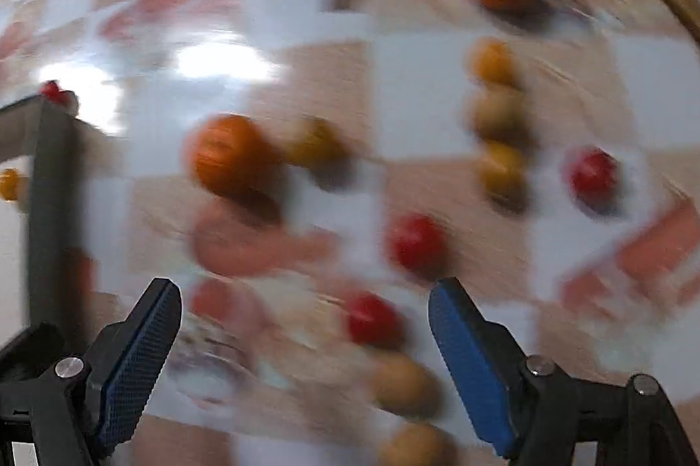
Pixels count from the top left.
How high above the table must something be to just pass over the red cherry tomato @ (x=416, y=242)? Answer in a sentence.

Its top is 0.7 in up.

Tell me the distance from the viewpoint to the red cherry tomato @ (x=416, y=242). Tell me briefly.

Maybe 5.8 in.

